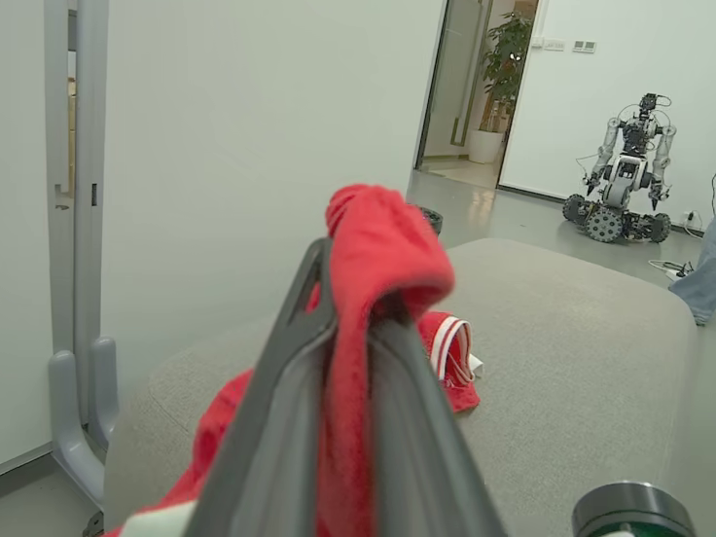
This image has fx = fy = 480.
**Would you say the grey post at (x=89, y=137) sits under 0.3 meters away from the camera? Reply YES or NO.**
NO

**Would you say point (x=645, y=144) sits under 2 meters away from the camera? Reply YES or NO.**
NO

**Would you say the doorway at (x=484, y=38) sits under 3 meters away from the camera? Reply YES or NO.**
NO

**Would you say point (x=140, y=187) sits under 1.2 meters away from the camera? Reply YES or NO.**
YES

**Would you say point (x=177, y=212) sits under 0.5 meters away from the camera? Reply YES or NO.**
NO

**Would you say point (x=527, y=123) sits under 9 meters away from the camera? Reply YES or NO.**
YES

